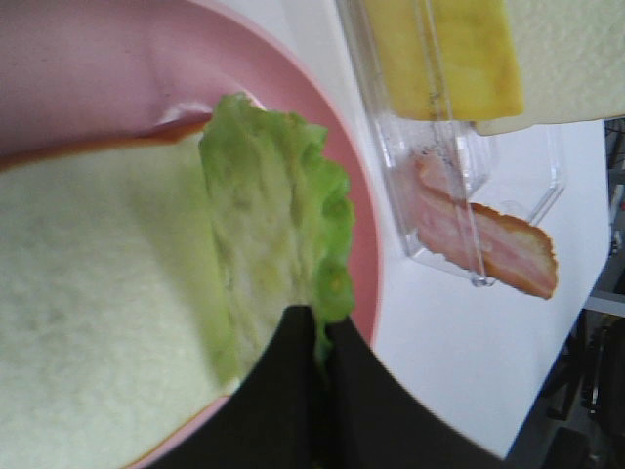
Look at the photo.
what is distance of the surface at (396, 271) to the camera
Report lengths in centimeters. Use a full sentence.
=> The z-distance from the camera to the surface at (396, 271) is 29.9 centimetres.
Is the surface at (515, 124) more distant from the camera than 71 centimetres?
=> no
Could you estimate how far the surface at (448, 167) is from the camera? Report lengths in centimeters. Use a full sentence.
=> In this image, the depth of the surface at (448, 167) is roughly 24.4 centimetres.
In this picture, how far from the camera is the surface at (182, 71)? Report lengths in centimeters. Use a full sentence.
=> The range from the camera to the surface at (182, 71) is 17.3 centimetres.
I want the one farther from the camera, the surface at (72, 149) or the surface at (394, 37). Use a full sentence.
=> Between the surface at (72, 149) and the surface at (394, 37), the more distant from the lens is the surface at (394, 37).
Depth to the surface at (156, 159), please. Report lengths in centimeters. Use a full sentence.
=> Relative to the camera, the surface at (156, 159) sits at a depth of 15.0 centimetres.
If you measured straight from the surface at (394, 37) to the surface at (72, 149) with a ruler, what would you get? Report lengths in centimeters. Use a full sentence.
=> The surface at (394, 37) and the surface at (72, 149) are 15.7 centimetres apart.
